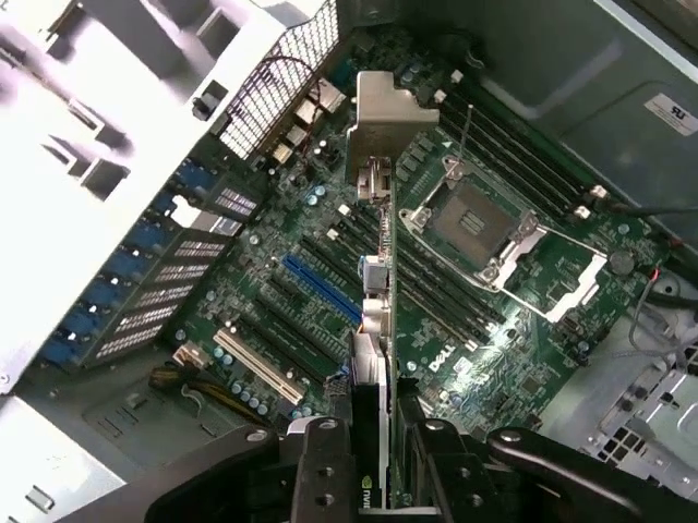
Query: Q: distance between the gpu at [374, 327] and the empty CPU socket at [480, 223]?
Result: ~8.9 in
Query: Give me the difference in range between the empty CPU socket at [480, 223] and the gpu at [374, 327], the first being farther.
Result: ~7.6 in
Query: The spot at [591, 392] and the spot at [315, 473]: which is further from the camera?
Result: the spot at [591, 392]
Query: depth of the spot at [656, 302]
Result: ~14.2 in
